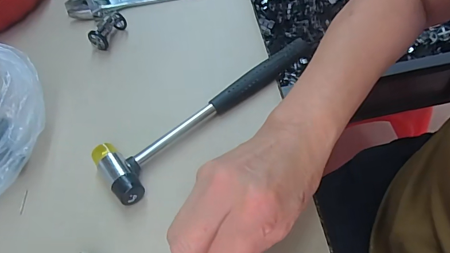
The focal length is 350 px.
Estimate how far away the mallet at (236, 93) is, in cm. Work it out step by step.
Edge pixels: (94, 163), (311, 45)
True span: about 25.1 cm
Span in the image = sqrt((311 - 94)^2 + (163 - 45)^2) = 247 px
Distance from the camera = focal length * true span / span in the image = 350 * 25.1 / 247 = 35.6 cm
